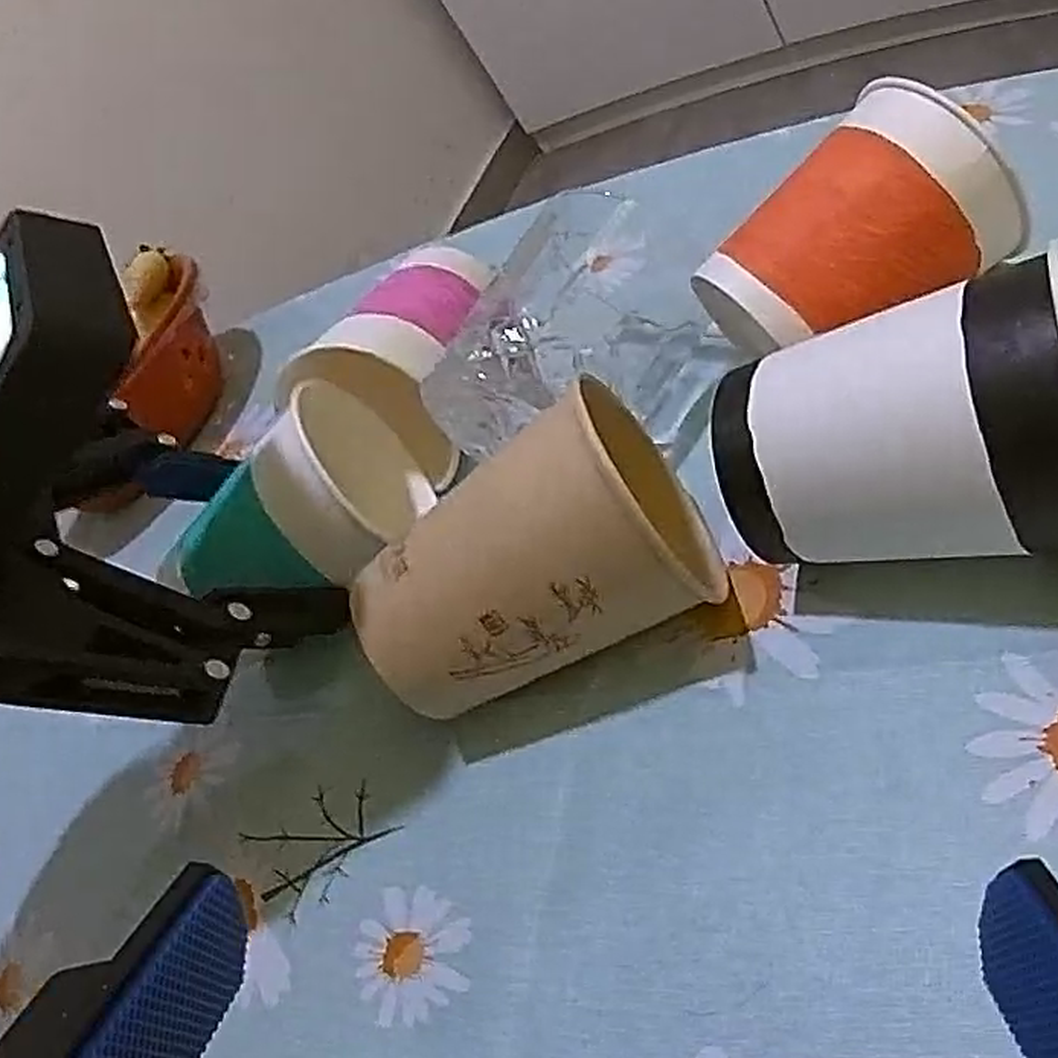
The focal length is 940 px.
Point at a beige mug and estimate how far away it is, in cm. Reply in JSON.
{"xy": [570, 546], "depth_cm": 22.2}
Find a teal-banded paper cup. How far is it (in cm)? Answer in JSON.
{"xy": [333, 484], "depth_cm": 28.7}
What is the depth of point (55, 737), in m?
0.401
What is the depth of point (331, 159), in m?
1.157
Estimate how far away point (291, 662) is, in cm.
33.8
